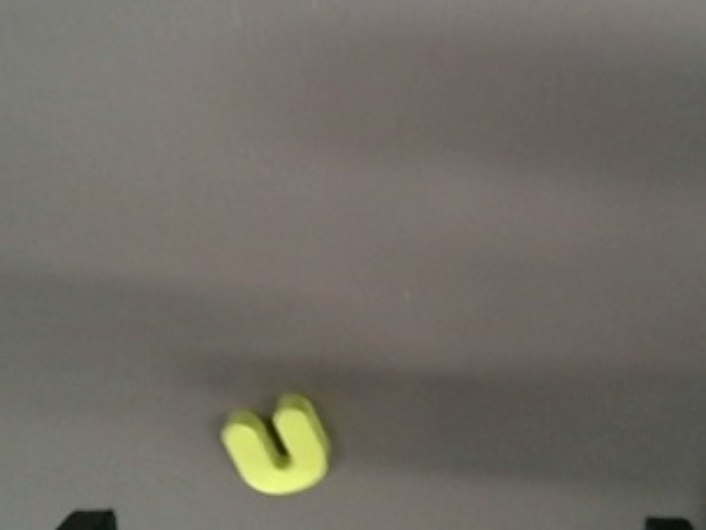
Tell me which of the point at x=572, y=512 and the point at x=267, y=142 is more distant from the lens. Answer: The farther one is the point at x=572, y=512.
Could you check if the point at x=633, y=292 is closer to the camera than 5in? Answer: Nope
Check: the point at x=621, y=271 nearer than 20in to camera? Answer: Yep
